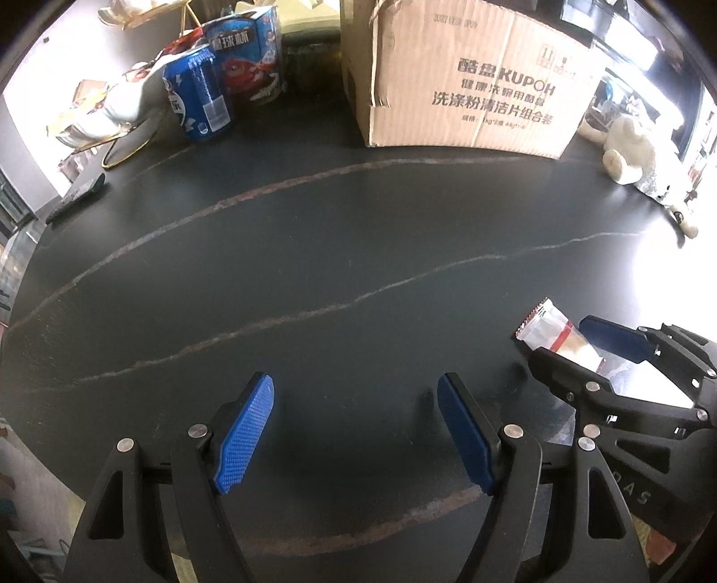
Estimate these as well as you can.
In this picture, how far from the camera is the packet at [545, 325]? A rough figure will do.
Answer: 14 centimetres
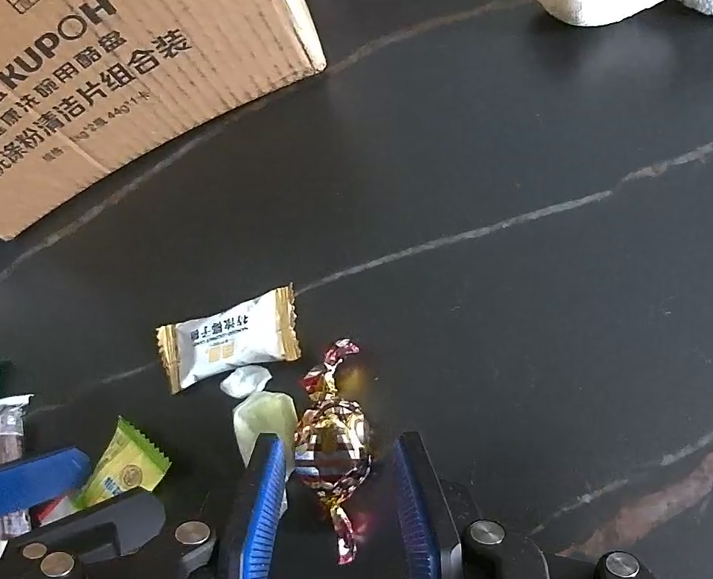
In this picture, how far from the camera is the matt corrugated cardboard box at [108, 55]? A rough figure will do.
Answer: 16 centimetres
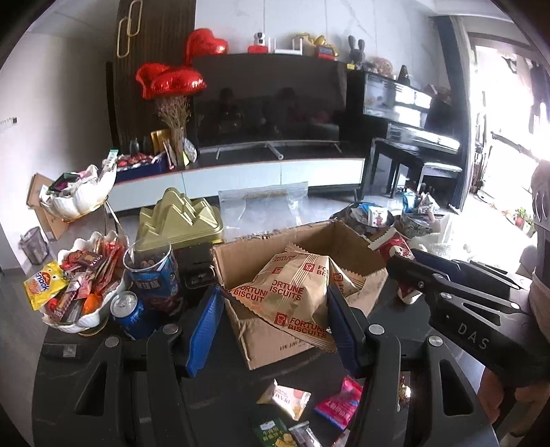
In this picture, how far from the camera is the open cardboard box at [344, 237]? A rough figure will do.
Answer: 37 centimetres
